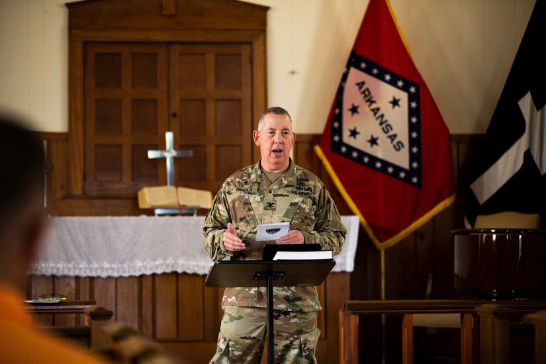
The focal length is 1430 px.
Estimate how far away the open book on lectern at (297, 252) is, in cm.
557.8
